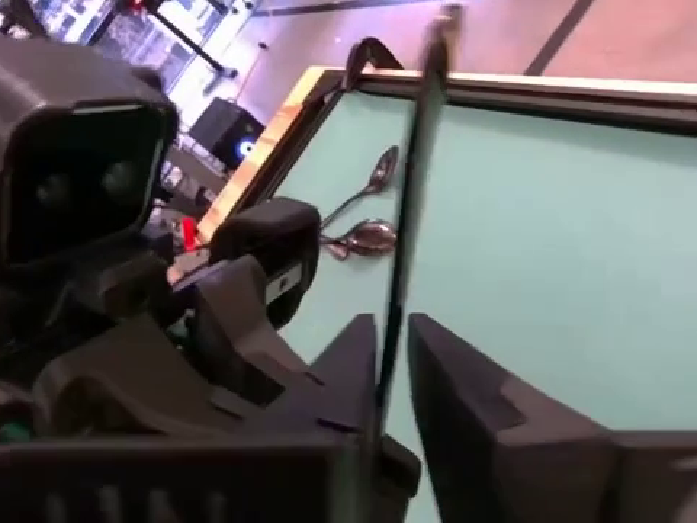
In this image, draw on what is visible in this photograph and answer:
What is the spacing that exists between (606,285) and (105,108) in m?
0.281

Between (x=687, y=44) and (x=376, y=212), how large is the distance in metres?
1.274

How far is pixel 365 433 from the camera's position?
6.1cm

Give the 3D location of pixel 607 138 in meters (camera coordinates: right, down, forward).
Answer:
(0.186, -0.088, 0.333)

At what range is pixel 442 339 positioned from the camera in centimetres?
9.0

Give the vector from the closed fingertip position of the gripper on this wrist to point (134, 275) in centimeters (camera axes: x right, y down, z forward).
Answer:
(-7.3, -1.5, 2.5)

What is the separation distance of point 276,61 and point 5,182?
3557mm

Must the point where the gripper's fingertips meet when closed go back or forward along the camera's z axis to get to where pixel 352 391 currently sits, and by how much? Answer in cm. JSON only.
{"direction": "back", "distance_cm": 4.0}

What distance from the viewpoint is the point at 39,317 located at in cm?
12.1

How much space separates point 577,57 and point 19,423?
1.722 metres

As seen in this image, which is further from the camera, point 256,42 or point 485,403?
point 256,42

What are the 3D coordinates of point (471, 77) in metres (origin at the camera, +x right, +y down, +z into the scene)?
(0.119, -0.178, 0.454)

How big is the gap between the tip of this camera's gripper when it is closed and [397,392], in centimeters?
25.6

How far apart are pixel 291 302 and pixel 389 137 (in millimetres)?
350

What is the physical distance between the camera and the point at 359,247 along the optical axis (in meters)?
0.455

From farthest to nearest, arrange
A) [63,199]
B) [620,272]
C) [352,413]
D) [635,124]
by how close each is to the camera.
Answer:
[635,124] > [620,272] > [63,199] > [352,413]

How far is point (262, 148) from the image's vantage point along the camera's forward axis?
72.8 cm

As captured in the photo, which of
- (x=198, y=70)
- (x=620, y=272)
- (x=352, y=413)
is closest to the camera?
(x=352, y=413)

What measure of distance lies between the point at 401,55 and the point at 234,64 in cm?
197.9

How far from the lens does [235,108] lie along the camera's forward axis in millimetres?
1985

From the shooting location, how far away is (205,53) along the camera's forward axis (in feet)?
11.978

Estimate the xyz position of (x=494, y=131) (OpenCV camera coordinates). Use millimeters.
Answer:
(129, -115, 414)

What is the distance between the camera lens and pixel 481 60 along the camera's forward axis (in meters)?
1.788

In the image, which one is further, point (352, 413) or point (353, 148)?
point (353, 148)

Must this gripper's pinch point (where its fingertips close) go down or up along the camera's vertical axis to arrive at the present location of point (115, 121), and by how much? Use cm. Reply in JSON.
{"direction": "up", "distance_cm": 5.4}

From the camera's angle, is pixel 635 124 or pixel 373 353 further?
pixel 635 124

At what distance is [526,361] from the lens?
297 mm
